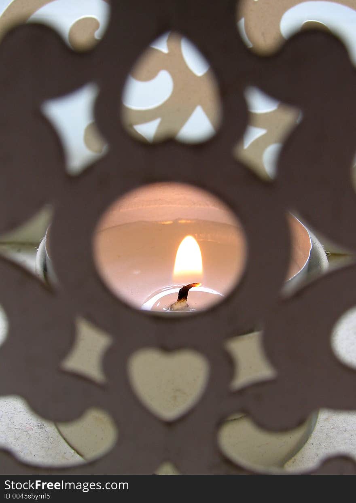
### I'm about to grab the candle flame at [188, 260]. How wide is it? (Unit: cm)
Approximately 0.8 cm

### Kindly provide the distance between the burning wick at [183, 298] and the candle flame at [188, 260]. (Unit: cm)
Approximately 1.5 cm

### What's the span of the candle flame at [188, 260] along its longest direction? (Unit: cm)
Approximately 1.3 cm

